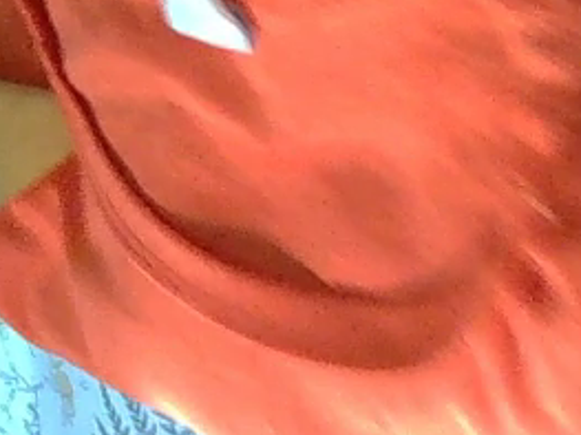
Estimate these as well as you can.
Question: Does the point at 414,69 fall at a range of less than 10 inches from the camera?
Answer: Yep.

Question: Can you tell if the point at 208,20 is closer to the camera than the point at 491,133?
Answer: Nope.

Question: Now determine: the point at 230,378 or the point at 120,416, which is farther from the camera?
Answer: The point at 120,416.

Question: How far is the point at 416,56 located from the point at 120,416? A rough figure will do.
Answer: About 9 inches.

